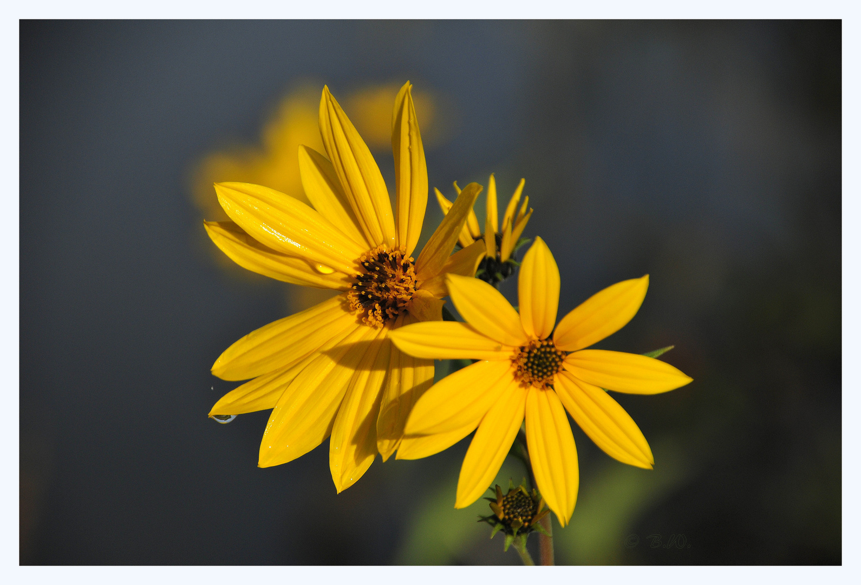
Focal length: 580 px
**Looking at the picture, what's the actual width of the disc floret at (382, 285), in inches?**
About 0.6 inches

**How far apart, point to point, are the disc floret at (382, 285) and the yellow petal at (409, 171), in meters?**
About 0.023 meters

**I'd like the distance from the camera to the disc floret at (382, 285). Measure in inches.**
About 4.4 inches

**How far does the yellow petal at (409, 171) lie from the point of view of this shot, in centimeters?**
About 10.5 centimeters

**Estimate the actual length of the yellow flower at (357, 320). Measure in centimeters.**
About 7.7 centimeters

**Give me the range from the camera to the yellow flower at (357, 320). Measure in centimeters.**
About 11.7 centimeters

